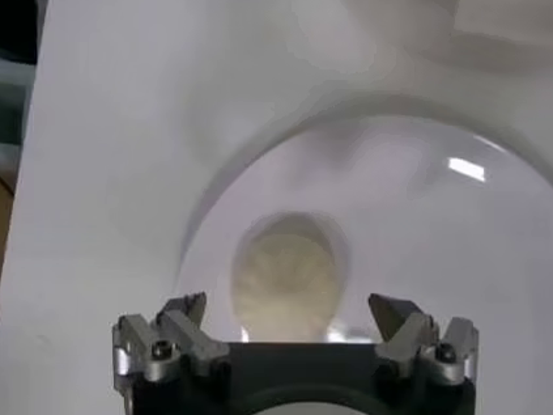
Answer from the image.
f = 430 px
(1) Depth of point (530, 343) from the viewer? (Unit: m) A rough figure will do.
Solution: Roughly 0.32 meters
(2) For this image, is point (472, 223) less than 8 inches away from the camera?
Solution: No
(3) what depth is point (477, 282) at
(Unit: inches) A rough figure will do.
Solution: Roughly 13 inches
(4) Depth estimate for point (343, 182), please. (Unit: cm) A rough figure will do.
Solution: Roughly 32 centimeters
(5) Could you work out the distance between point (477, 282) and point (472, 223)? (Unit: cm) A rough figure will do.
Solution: Roughly 4 centimeters
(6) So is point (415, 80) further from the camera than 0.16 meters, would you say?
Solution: Yes
